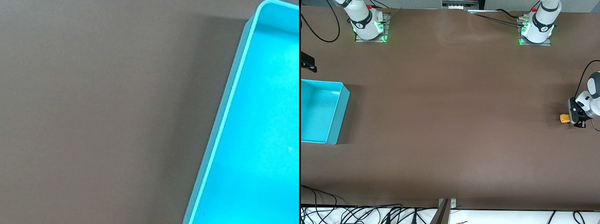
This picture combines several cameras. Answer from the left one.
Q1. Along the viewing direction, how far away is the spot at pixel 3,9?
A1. approx. 55.9 cm

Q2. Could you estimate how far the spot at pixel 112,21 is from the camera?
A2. approx. 55.8 cm

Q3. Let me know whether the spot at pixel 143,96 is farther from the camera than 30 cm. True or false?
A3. true

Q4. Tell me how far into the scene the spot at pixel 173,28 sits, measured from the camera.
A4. approx. 55.7 cm

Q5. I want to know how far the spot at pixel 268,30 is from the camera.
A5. approx. 55.4 cm

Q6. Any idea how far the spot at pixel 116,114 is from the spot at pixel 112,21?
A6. approx. 12.2 cm

